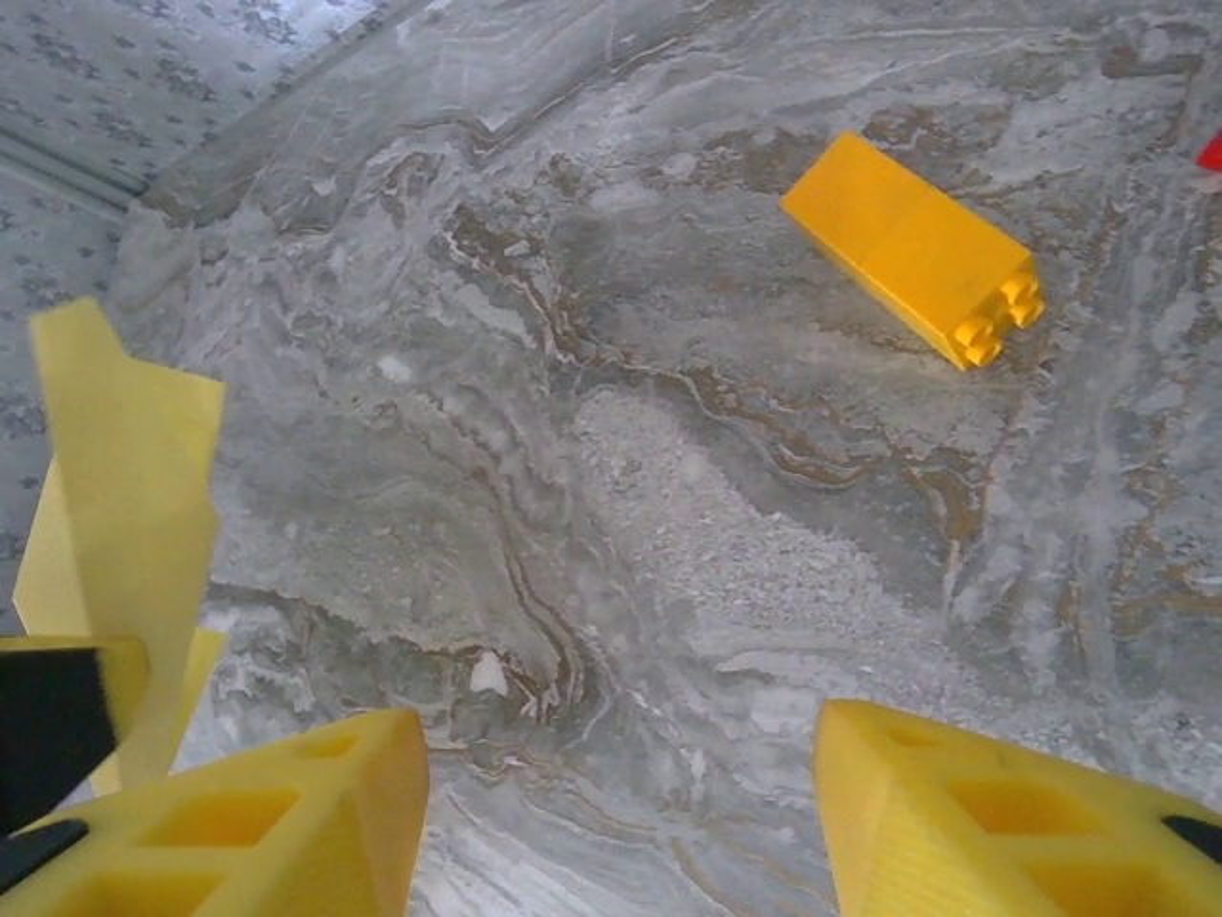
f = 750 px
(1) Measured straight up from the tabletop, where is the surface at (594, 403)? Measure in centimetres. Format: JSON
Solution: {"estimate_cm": 0.0}
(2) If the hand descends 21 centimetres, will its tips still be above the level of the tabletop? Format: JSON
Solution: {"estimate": false}
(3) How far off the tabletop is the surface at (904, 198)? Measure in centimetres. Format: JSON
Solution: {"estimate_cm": 3.2}
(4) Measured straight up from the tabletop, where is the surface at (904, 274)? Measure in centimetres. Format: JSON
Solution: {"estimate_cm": 3.2}
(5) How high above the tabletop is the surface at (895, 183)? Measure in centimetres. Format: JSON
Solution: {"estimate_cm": 3.2}
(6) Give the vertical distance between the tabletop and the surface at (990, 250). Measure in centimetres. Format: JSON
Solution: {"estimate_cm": 3.2}
